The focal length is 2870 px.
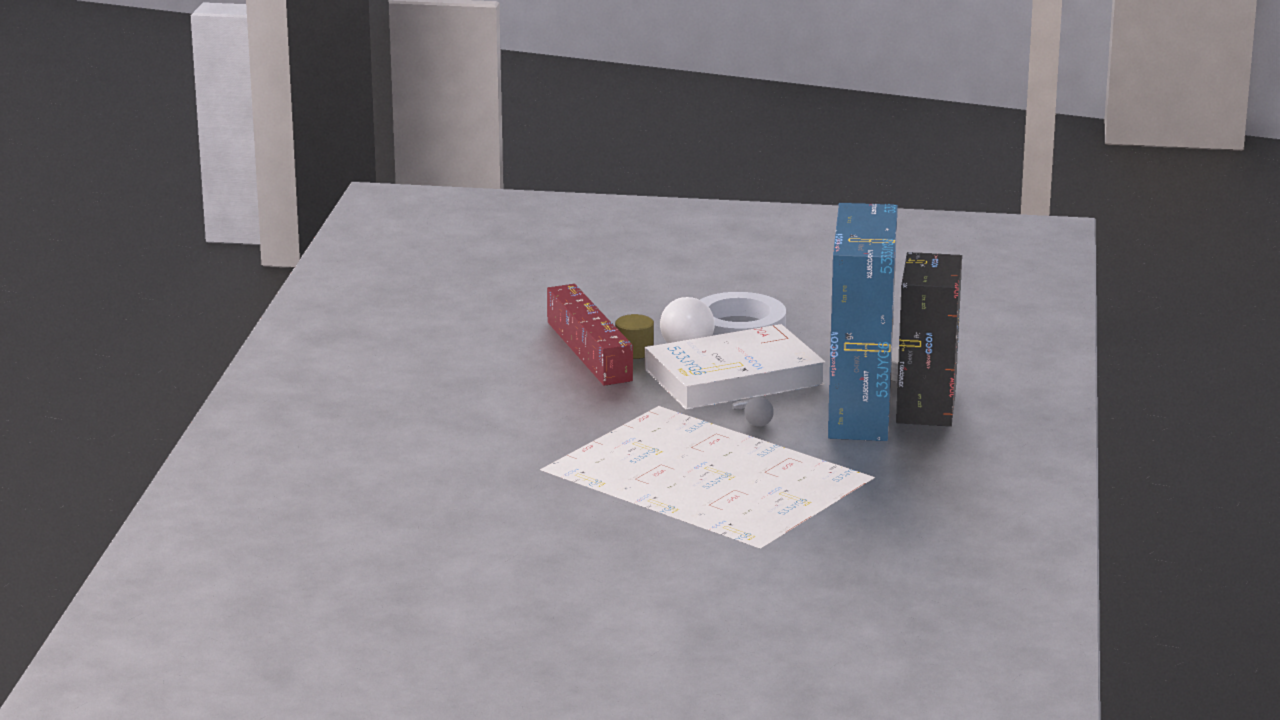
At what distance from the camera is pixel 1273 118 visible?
6.21 metres

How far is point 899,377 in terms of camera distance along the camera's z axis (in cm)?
320.9

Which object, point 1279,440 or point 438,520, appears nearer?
point 438,520

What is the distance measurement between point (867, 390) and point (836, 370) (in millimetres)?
41

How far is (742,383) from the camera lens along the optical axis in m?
3.29

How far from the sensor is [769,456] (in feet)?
10.35

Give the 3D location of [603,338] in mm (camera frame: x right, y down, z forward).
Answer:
(-42, -25, 3335)

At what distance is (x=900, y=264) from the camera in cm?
366.8

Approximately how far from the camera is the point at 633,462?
3141mm

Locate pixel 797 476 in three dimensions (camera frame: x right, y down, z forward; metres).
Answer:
(0.170, 0.126, 3.109)

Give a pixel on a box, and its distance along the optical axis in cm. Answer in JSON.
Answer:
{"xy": [928, 338], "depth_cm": 318.5}

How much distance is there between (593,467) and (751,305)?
45.8 centimetres

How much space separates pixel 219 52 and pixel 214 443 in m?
2.43

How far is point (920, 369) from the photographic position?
320.1 cm

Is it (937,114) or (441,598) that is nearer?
(441,598)

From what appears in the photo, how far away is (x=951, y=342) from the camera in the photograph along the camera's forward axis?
318.2cm

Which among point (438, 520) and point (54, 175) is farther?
point (54, 175)

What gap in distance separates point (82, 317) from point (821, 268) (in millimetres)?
2095
